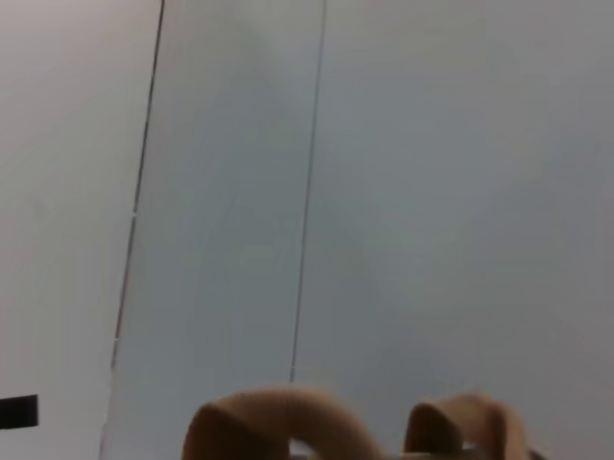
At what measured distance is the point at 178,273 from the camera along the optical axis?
915mm

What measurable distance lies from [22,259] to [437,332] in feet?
2.056

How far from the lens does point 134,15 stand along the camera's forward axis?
1014 mm

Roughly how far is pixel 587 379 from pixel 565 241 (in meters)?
0.125

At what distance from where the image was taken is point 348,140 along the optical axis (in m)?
0.731

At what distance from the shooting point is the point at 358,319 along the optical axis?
0.673 m

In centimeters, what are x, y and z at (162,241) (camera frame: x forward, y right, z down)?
(95.8, -24.8, 1.6)

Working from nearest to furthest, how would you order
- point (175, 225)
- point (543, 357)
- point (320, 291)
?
point (543, 357) < point (320, 291) < point (175, 225)

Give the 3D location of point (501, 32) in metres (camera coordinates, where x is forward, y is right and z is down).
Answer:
(0.616, 0.197, -0.210)

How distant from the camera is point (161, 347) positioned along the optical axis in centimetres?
91.1

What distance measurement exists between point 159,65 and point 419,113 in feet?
1.878

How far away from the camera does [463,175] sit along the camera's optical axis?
618 millimetres

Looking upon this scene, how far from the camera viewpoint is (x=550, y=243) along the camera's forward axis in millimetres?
550

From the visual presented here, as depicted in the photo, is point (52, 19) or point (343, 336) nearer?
point (343, 336)

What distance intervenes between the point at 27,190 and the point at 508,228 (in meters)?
0.696

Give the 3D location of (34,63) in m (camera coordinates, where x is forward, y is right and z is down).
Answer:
(0.890, -0.424, -0.255)

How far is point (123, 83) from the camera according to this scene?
3.265 ft

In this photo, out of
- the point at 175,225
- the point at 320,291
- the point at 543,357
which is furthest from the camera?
the point at 175,225

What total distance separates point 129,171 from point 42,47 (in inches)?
9.02

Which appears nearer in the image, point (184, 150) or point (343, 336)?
point (343, 336)

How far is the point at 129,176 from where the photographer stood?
39.35 inches

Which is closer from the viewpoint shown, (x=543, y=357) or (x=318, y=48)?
(x=543, y=357)

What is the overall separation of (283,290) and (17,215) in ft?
1.400
